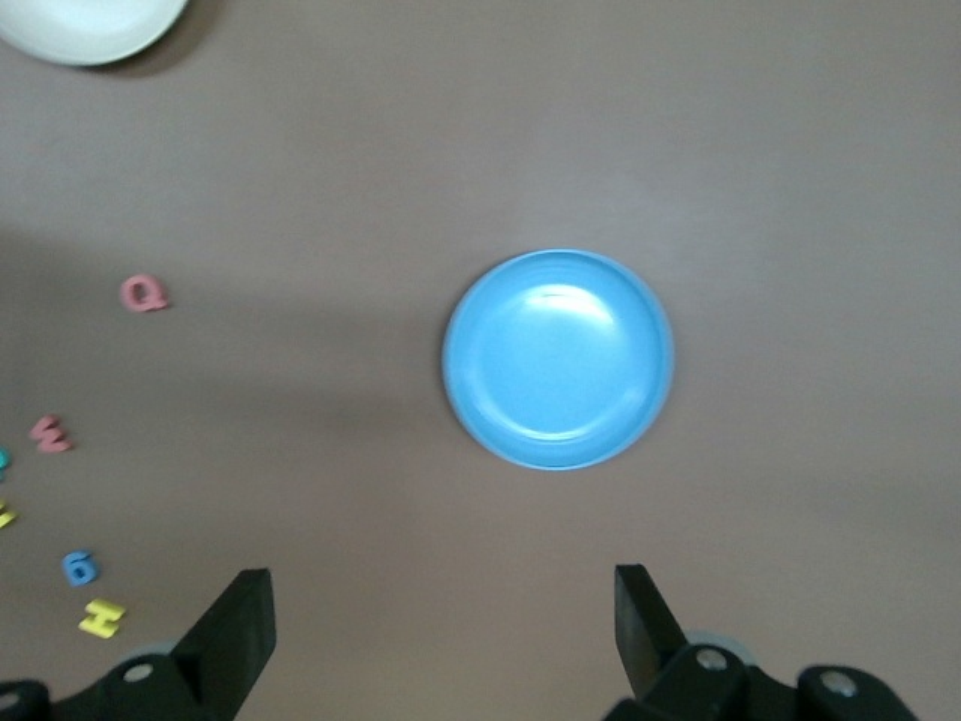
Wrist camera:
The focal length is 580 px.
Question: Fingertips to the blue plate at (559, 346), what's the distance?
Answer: 14.8 inches.

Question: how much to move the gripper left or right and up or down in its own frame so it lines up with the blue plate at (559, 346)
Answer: Right by 3.2 inches, up by 1.3 inches.

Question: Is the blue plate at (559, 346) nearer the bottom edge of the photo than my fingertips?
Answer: No.

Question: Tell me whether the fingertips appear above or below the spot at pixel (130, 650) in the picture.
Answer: Above.

